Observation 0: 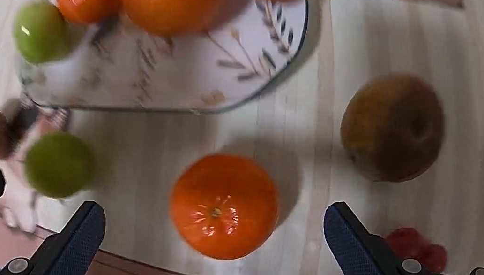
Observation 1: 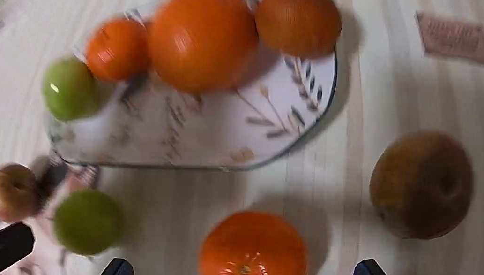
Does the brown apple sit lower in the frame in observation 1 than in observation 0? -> yes
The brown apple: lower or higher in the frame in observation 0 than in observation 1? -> higher
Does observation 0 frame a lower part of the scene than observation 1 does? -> yes
